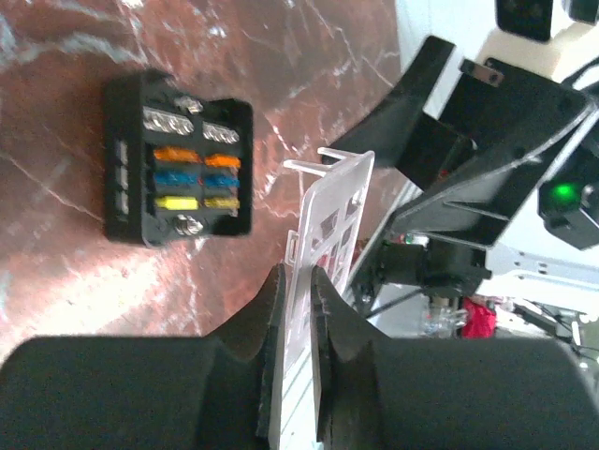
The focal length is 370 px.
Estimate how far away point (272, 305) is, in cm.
10.1
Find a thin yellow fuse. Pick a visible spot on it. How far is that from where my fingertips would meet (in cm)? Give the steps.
Where the fingertips would meet: at (285, 270), depth ≈ 15.0 cm
Thin yellow fuse: at (175, 203), depth ≈ 18.7 cm
Ahead = object depth - fingertip depth = 18.7 - 15.0 = 3.7 cm
Right of the fingertips ≈ -5.8 cm
Down from the fingertips ≈ -2.9 cm
Distance = √(ahead² + right² + down²) = √(3.7² + (-5.8)² + (-2.9)²) = 7.5 cm
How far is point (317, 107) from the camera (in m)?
0.38
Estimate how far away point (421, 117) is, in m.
0.28
